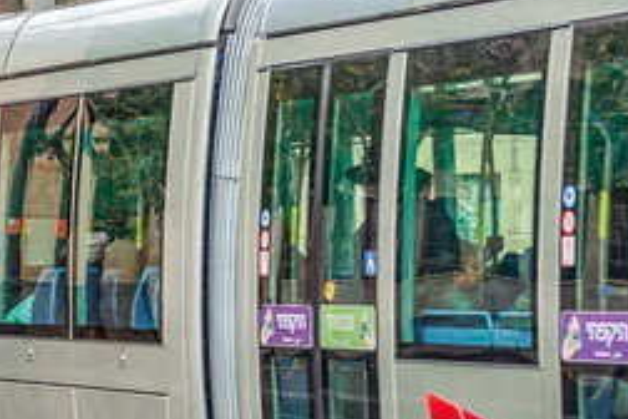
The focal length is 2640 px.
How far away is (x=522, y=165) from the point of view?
1181cm

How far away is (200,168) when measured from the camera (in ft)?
48.3

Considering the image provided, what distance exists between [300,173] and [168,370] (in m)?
1.77

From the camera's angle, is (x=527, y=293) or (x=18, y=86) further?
(x=18, y=86)

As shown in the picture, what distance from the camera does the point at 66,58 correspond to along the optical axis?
53.7ft

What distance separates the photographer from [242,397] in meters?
14.3

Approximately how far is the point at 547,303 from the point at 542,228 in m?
0.34

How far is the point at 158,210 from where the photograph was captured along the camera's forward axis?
15099 millimetres

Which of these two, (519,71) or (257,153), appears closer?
(519,71)

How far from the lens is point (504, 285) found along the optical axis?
11850mm

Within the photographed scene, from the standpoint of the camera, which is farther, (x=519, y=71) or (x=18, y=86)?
(x=18, y=86)

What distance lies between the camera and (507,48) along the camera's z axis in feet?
39.7

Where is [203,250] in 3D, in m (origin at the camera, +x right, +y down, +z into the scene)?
(-0.62, 0.23, 14.65)

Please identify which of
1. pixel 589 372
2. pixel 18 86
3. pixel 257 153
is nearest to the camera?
pixel 589 372

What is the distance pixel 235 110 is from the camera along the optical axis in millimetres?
14517

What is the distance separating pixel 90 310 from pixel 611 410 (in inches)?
213

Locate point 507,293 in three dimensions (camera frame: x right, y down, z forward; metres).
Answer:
(0.87, 0.37, 11.83)

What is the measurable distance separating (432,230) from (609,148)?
148 centimetres

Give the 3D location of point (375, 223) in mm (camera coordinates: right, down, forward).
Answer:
(300, 67, 12960)

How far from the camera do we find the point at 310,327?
13.5 metres

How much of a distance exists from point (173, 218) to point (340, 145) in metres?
1.83

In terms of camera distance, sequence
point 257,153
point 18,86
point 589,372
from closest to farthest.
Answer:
point 589,372 < point 257,153 < point 18,86

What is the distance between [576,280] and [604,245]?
228 mm
